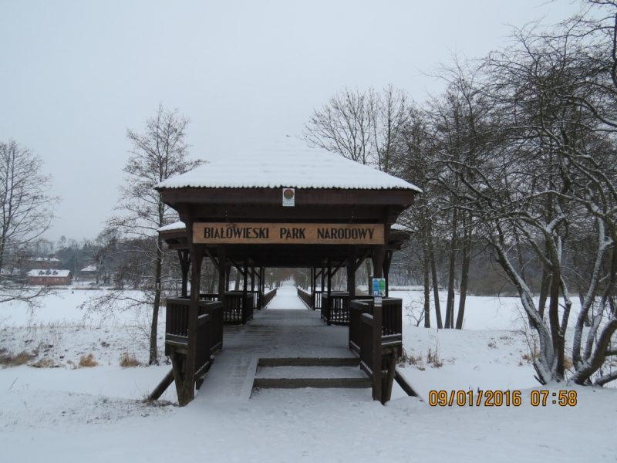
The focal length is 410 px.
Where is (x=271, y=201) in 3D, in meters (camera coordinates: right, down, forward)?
(-0.57, -0.47, 6.23)

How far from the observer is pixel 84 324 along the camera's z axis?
1942 cm

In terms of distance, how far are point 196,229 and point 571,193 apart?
23.9 ft

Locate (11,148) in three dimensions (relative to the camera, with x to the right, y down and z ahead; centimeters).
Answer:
(-1226, -343, 1680)

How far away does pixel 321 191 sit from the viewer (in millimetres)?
6258

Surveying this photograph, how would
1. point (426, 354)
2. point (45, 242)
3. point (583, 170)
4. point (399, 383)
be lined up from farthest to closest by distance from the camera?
1. point (45, 242)
2. point (426, 354)
3. point (399, 383)
4. point (583, 170)

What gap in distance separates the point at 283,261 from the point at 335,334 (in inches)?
262

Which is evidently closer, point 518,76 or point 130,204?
point 518,76

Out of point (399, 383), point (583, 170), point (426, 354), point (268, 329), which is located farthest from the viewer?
point (426, 354)

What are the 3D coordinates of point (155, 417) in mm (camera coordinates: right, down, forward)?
(-2169, 2628, 5754)

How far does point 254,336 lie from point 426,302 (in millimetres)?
11467

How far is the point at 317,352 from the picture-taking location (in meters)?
8.37

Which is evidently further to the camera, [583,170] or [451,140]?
[451,140]

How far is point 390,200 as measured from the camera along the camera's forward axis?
6.34 metres

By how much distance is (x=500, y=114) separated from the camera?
754cm

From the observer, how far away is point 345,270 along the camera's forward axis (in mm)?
59000

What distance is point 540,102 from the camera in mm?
6559

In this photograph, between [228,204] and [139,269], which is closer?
[228,204]

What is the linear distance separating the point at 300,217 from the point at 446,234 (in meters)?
4.94

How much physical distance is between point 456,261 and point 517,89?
16839mm

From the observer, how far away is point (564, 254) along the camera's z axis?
11.1m

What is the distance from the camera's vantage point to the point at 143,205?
15523mm

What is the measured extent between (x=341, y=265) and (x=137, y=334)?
1001cm
